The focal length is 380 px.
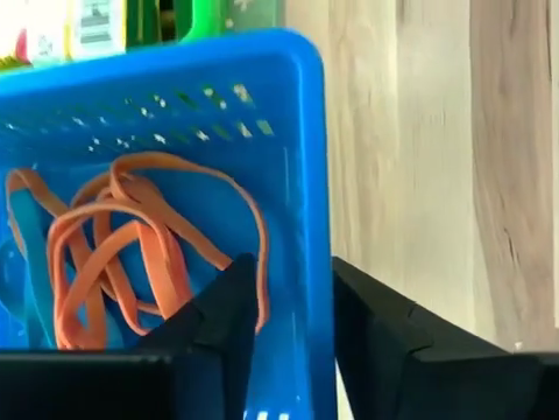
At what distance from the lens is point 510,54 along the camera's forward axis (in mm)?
241

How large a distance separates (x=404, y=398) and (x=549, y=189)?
23.1 cm

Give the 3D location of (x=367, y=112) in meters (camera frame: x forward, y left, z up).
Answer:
(0.256, -0.058, 0.065)

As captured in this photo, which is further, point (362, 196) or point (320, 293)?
point (362, 196)

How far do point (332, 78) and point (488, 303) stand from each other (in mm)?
177

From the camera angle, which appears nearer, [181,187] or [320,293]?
[320,293]

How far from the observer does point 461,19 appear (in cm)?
24.5

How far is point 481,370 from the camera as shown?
0.144 ft

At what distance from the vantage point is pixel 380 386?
7.1 cm

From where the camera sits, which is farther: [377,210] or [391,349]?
[377,210]

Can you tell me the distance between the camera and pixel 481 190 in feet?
0.802

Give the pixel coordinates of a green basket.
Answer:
(190, 18)

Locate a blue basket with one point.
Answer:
[171, 86]

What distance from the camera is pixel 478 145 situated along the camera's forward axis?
9.64 inches

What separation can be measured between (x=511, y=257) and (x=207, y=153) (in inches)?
8.09

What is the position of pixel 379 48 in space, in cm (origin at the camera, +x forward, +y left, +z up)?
(25.4, -6.5, 10.7)

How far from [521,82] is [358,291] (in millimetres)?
226

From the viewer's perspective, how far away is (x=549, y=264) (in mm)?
238

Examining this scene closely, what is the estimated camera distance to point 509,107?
0.792ft
